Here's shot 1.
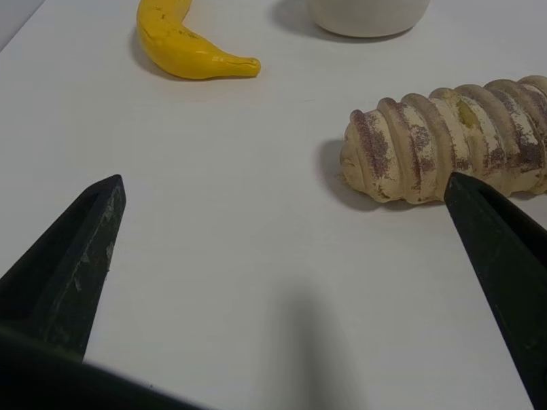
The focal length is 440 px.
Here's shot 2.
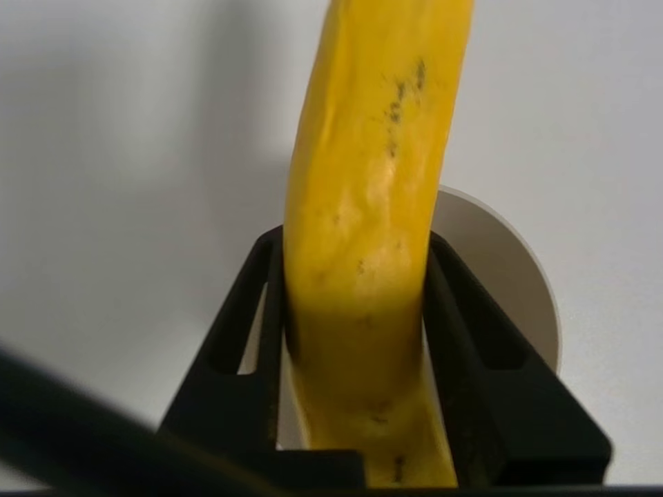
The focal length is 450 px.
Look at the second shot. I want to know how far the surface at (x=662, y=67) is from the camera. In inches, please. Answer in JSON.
{"result_in": 9.1}
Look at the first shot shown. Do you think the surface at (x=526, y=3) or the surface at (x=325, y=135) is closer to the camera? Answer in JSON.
{"result": "surface at (x=325, y=135)"}
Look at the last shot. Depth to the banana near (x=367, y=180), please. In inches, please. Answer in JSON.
{"result_in": 3.5}
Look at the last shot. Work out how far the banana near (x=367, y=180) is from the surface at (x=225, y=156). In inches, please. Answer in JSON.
{"result_in": 5.7}
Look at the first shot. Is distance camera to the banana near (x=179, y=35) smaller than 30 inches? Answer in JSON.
{"result": true}
